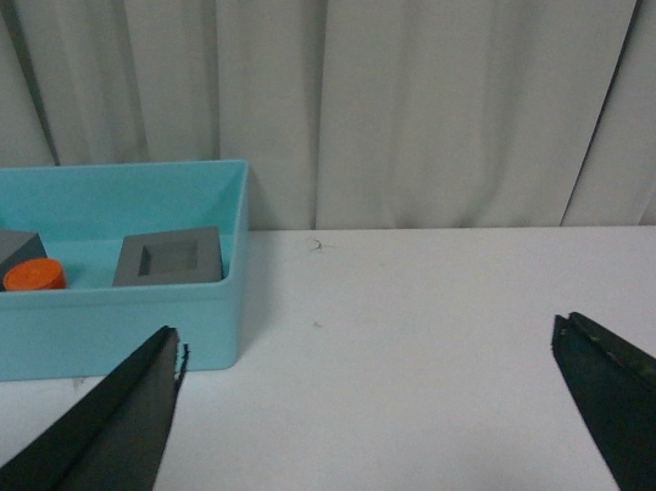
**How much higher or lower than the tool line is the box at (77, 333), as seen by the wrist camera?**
201 millimetres down

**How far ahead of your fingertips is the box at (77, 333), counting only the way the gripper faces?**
213 millimetres

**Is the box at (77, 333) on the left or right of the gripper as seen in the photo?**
left

